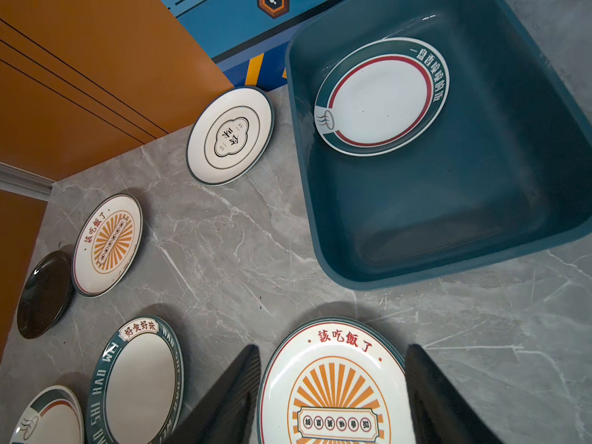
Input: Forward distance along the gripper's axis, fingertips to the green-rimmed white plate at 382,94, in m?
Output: Approx. 0.317 m.
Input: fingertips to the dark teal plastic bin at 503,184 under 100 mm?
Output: No.
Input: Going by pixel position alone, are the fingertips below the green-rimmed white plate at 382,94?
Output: Yes.
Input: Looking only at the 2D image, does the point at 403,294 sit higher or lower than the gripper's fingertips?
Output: Higher.
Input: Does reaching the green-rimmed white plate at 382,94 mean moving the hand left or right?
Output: Right.
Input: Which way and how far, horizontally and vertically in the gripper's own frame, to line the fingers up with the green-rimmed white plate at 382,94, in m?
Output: 0.067 m right; 0.075 m up.
